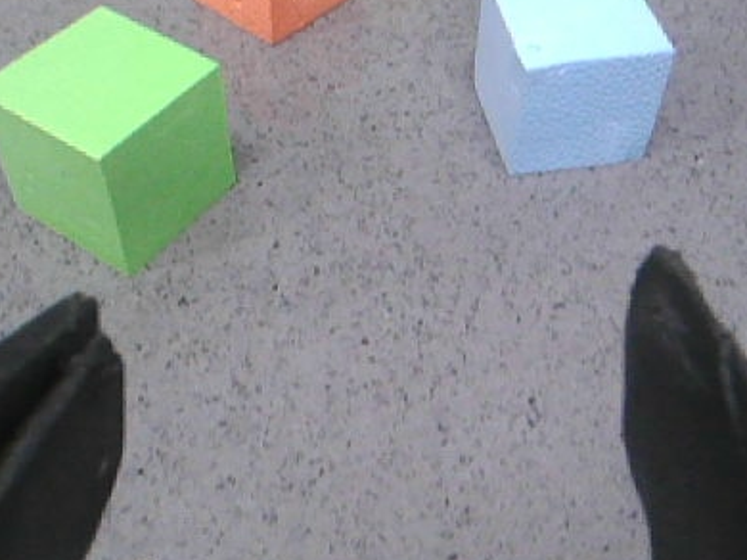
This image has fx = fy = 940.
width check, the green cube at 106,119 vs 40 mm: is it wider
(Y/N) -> Y
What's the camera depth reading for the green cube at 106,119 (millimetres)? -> 317 mm
